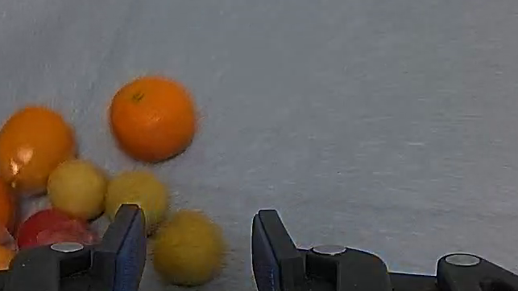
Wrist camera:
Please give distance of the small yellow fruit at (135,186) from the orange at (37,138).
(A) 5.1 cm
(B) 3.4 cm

A

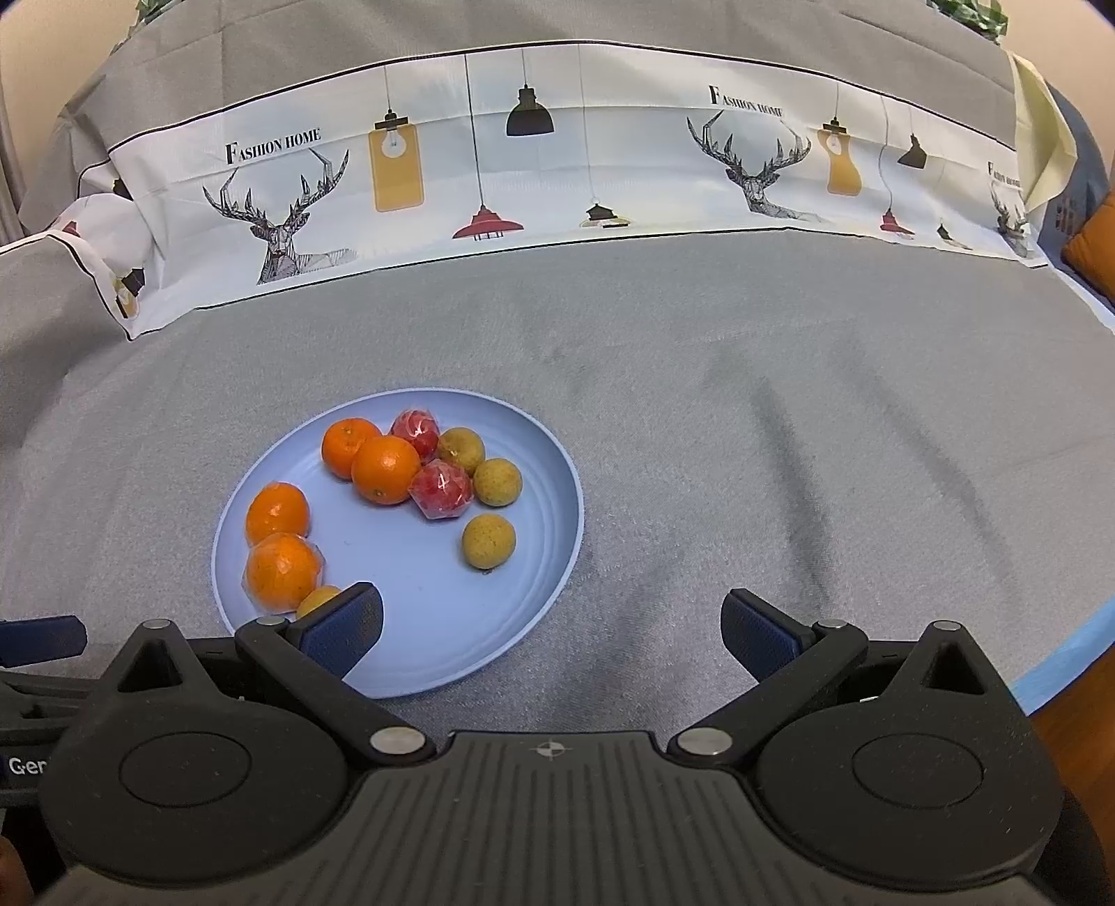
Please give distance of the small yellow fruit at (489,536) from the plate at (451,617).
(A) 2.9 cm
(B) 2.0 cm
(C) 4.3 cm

C

